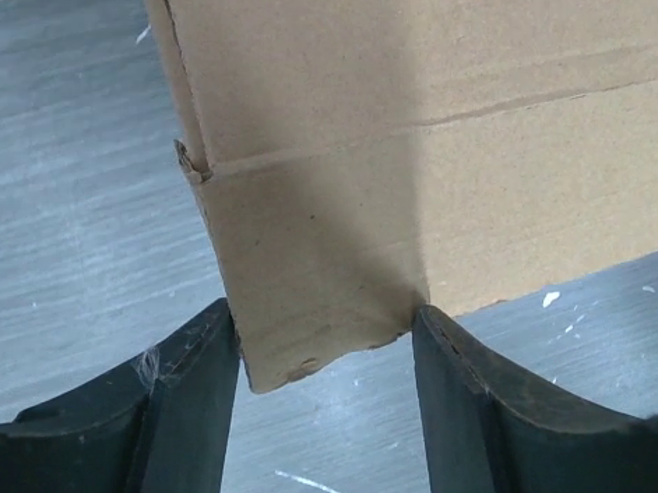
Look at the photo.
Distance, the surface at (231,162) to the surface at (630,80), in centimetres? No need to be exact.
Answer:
10cm
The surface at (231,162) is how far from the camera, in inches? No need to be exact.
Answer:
4in
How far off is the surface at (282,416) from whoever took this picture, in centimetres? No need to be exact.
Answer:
30cm
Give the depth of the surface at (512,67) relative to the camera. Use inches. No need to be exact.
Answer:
5in
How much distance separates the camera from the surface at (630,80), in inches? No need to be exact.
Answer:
5in
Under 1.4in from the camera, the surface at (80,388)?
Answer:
no
